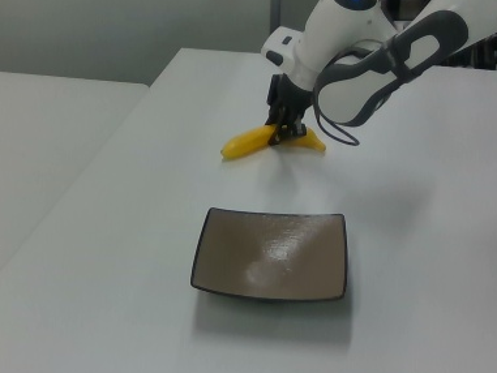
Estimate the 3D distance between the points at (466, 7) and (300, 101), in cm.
37.3
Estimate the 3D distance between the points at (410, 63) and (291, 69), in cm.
26.0
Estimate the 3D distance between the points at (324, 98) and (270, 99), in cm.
28.5
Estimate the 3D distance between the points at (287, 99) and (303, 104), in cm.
2.9
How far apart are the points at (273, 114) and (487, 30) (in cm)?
49.1
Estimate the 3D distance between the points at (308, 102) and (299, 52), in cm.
10.8
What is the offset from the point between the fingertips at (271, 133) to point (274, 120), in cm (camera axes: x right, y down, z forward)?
0.4, -2.3, -0.8
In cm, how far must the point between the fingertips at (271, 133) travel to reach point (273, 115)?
4.0
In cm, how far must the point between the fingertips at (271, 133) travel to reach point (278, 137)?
4.0
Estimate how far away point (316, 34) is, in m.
1.243
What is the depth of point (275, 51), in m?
1.324
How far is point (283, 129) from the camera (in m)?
1.461
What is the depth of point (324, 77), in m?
1.200
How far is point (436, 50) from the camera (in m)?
1.067
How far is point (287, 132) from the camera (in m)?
1.430
